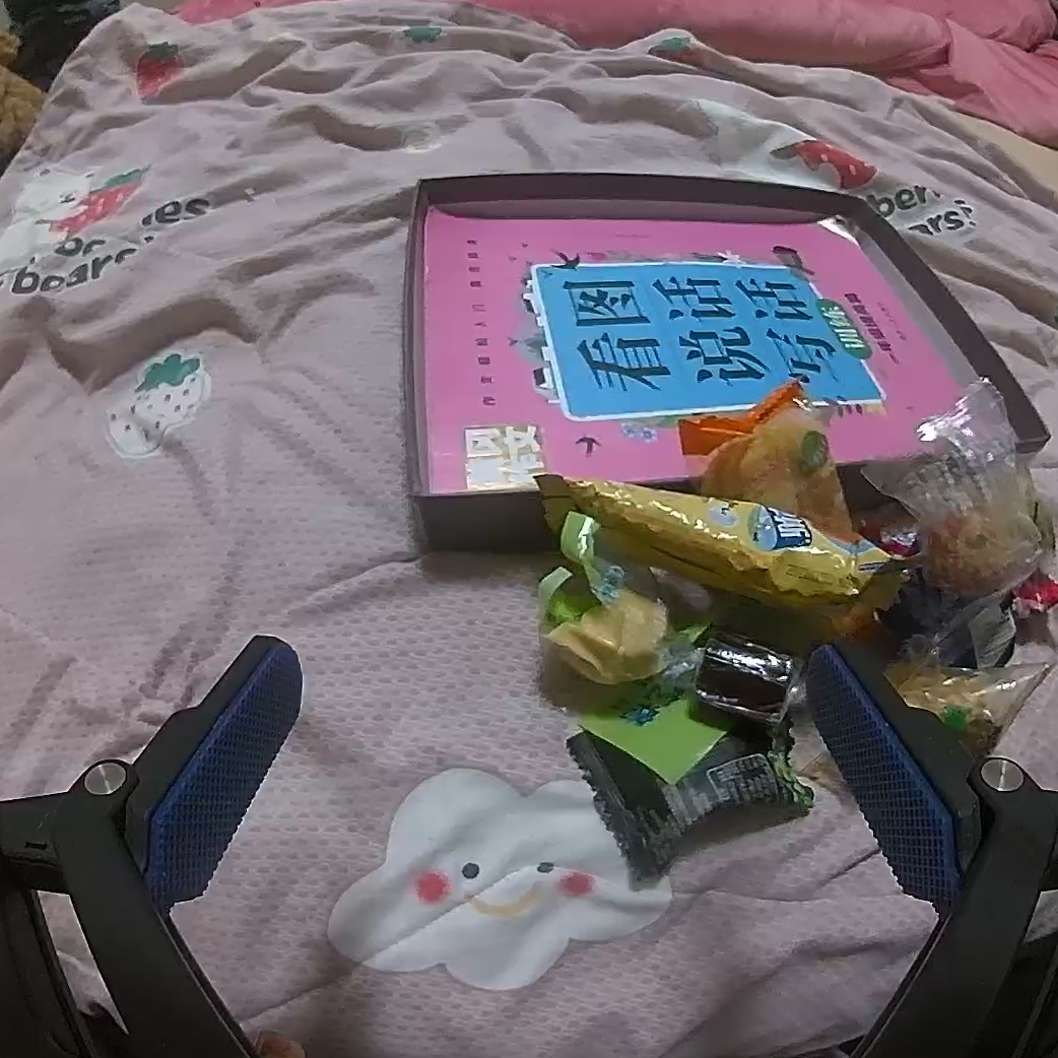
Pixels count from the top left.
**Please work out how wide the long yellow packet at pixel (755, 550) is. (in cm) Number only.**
2.6

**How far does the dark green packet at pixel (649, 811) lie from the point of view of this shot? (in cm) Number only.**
16.2

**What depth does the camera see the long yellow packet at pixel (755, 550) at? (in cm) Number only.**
17.3

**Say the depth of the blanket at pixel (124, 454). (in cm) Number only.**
22.8

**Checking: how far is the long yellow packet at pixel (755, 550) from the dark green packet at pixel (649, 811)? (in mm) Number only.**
83

